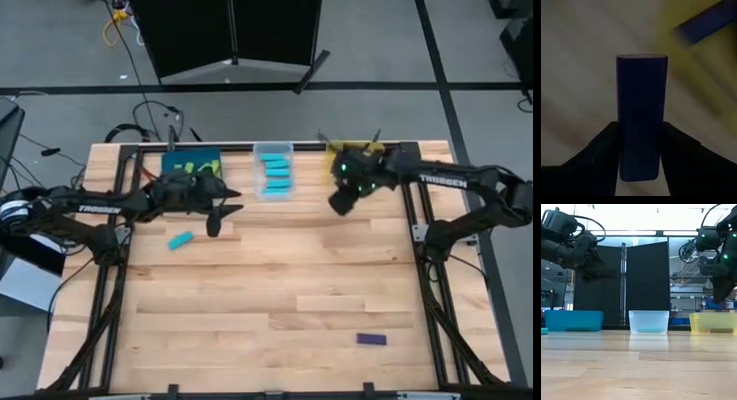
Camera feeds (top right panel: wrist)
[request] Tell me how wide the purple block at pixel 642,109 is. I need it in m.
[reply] 0.02 metres
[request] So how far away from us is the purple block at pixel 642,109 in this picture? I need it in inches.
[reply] 3 inches
